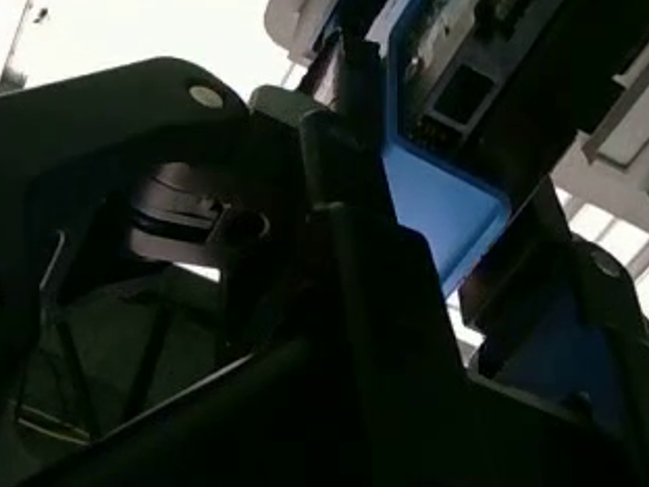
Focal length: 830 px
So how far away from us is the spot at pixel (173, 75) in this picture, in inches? 4.2 inches
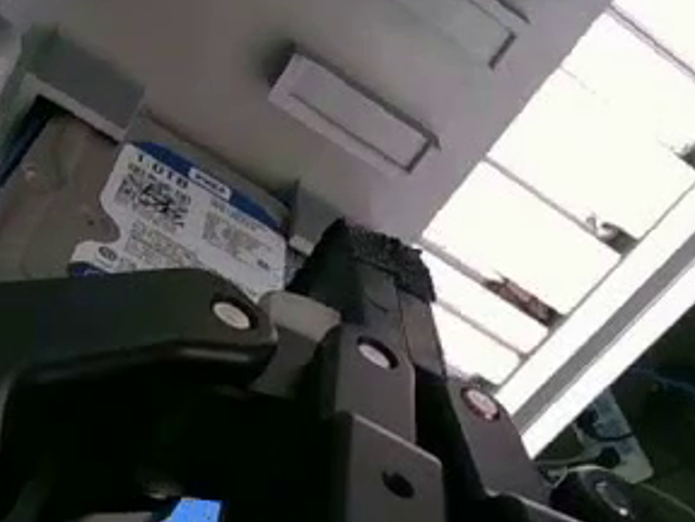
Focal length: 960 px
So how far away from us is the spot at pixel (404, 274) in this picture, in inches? 6.3 inches
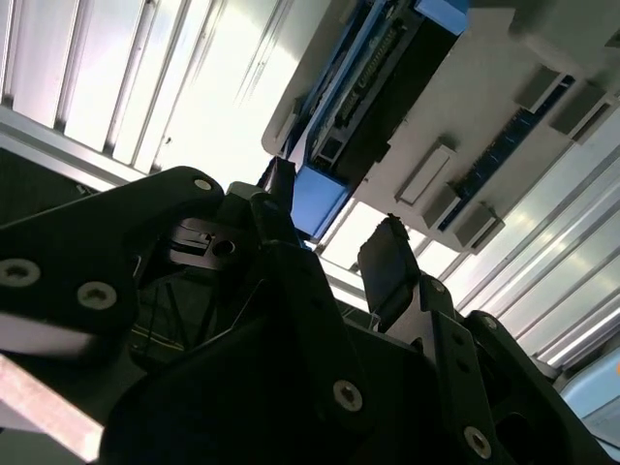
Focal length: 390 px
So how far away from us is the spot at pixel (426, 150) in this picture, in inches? 11.6 inches
